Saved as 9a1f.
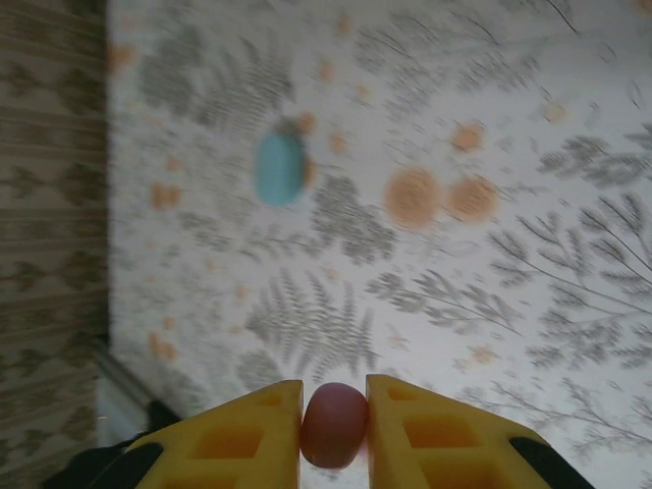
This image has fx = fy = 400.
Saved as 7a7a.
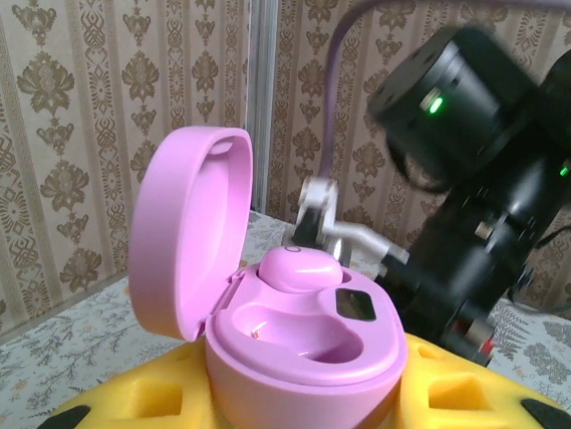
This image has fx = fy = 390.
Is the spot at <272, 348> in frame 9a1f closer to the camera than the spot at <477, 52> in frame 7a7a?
no
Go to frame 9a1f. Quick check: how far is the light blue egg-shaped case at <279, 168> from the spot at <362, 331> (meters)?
0.145 metres
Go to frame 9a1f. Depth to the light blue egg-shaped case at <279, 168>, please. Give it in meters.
0.319 metres
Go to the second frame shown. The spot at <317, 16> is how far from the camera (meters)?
0.726 metres
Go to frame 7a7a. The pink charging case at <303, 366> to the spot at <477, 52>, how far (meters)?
0.187 metres
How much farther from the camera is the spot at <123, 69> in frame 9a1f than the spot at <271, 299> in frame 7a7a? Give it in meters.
0.452 metres
